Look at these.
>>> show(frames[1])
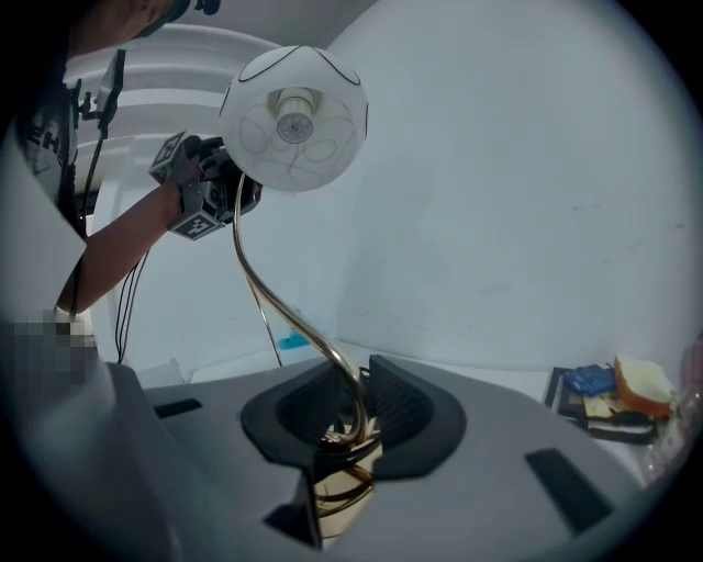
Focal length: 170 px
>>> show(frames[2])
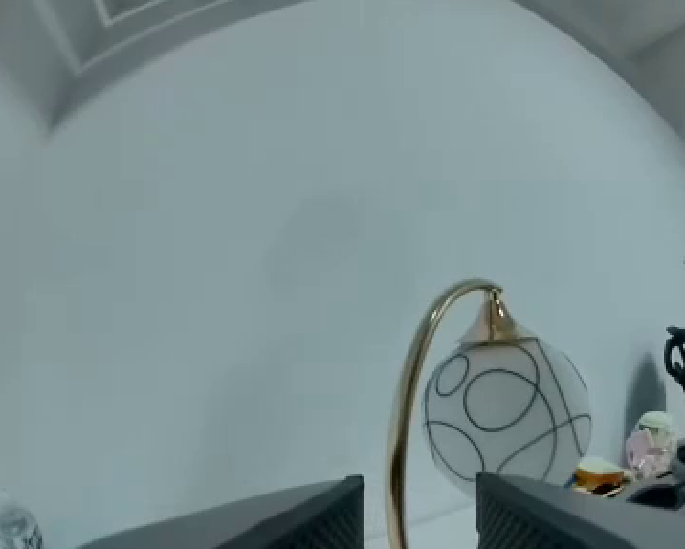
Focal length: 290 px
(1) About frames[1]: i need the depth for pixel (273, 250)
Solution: 30.9 inches.
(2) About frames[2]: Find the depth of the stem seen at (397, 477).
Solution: 4.4 inches.
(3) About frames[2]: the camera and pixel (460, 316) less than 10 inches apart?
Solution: No.
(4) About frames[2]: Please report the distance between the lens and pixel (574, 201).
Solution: 26.5 inches.
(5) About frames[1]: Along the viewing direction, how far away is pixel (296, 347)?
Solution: 26.6 inches.
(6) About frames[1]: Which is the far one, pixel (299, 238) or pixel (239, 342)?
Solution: Pixel (299, 238).
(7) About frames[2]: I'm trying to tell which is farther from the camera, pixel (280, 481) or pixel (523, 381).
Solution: Pixel (280, 481).
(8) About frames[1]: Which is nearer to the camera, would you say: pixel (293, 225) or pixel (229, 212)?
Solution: Pixel (229, 212).
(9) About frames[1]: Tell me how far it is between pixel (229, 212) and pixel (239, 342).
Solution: 26.5 inches.
